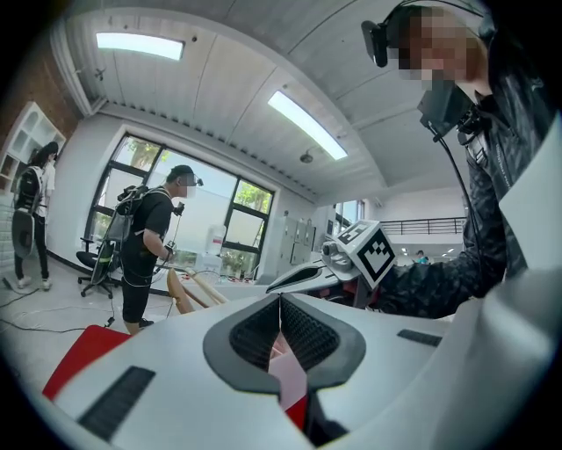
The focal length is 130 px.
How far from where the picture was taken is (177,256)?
7.367ft

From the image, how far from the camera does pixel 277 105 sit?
44.73 inches

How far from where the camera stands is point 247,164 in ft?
8.649

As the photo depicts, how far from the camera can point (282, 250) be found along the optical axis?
8.692 feet

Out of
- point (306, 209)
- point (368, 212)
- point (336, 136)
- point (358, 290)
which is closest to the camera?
point (358, 290)

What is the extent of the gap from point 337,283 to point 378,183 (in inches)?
123.99

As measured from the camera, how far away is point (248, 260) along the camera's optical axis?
3.123m

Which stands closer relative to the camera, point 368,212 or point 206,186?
point 206,186

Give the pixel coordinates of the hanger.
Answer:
(184,294)

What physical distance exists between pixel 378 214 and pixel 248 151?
27.441 feet

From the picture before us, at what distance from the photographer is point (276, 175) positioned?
3.057 m

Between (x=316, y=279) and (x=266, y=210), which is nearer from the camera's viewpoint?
(x=316, y=279)

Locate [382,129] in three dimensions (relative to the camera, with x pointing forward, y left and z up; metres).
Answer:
(1.387, -1.423, 1.361)

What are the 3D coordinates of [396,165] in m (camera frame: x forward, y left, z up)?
(1.925, -2.138, 1.112)

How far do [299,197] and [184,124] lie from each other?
3.154 meters

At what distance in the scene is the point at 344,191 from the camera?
3.127 m

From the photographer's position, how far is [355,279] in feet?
0.497

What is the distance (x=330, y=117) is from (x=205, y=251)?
9.284 feet
